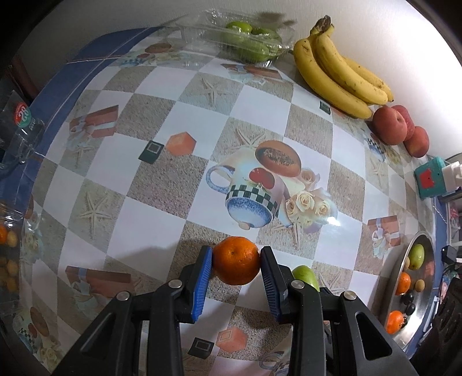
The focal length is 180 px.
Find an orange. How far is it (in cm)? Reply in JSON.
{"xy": [236, 256], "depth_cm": 11.6}
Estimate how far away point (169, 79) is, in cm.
18.1
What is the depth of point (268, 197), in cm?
16.8
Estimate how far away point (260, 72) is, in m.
0.211
